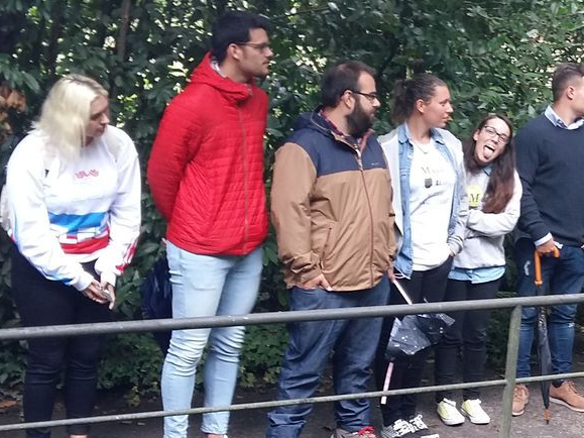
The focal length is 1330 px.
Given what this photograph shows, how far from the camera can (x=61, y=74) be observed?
6.13m

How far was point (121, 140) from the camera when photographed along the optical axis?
513 cm

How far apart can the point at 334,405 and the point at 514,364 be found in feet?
5.06

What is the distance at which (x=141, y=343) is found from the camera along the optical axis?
6.27m

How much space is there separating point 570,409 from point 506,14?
2.03 meters

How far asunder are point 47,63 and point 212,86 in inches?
49.1

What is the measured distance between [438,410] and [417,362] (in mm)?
529

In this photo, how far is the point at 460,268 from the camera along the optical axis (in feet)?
19.2

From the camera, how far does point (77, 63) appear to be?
240 inches

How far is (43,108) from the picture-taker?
500 cm

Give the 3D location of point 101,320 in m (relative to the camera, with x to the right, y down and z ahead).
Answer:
(-0.71, 0.39, 5.36)

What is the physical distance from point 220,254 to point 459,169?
1126mm

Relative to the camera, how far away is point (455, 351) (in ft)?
19.7

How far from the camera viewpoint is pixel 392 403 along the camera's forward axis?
5.78 metres

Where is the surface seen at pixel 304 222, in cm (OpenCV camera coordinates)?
(5, 1, 518)

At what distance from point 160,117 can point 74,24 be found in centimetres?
54

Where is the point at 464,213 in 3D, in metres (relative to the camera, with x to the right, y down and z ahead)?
(0.74, -0.02, 5.73)

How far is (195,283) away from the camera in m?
5.19
